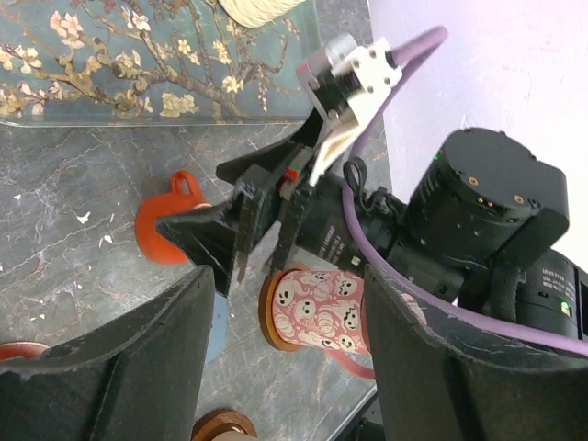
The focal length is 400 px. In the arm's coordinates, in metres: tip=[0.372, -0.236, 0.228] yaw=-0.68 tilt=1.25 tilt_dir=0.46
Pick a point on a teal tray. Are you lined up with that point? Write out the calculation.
Teal tray: pixel (40, 62)
Spot straight below the gripper: (50, 279)
Gap right in the image ≈ -0.024 m
Gap up in the image ≈ 0.153 m
Image right, in the arm's axes = (cos(yaw), sin(yaw)) = (cos(-0.68), sin(-0.68)) = (0.778, -0.629)
Image up, in the arm's axes = (-sin(yaw), cos(yaw)) = (0.629, 0.778)
Move = gap right × image right + gap up × image up = -0.024 × (0.778, -0.629) + 0.153 × (0.629, 0.778) = (0.078, 0.134) m
New position = tip + move = (0.372, -0.236) + (0.078, 0.134) = (0.450, -0.102) m
Length of the move = √(0.078² + 0.134²) = 0.155 m
Lined up (within 0.02 m)? 0.155 ≥ 0.02, so no
